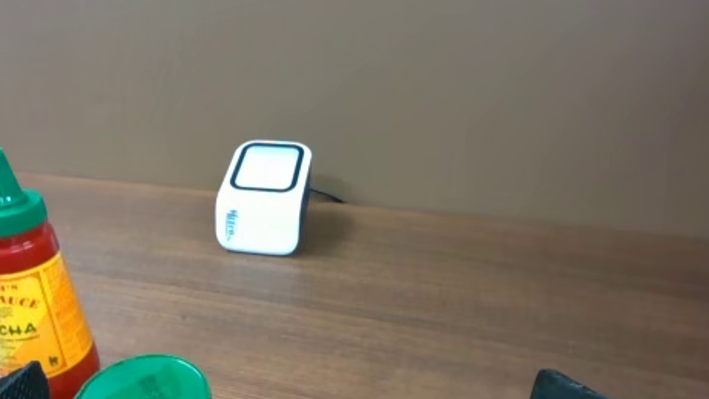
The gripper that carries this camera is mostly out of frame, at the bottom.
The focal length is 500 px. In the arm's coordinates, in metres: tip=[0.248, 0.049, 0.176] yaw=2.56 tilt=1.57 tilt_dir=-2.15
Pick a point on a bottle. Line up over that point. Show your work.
Bottle: at (36, 321)
Spot straight below the gripper: below the picture
Gap right in the picture: about -0.146 m
Gap up in the picture: about 0.157 m
Picture right, in the arm's axes = (cos(yaw), sin(yaw)) = (cos(2.56), sin(2.56)) = (-0.836, 0.549)
Picture up, in the arm's axes = (-sin(yaw), cos(yaw)) = (-0.549, -0.836)
Move = gap right * picture right + gap up * picture up = -0.146 * (-0.836, 0.549) + 0.157 * (-0.549, -0.836) = (0.036, -0.211) m
Goal = tip + move = (0.248, 0.049) + (0.036, -0.211) = (0.284, -0.162) m
Length of the move = sqrt(0.036^2 + (-0.211)^2) = 0.214 m
Already lined up (within 0.02 m)? 0.214 >= 0.02, so no
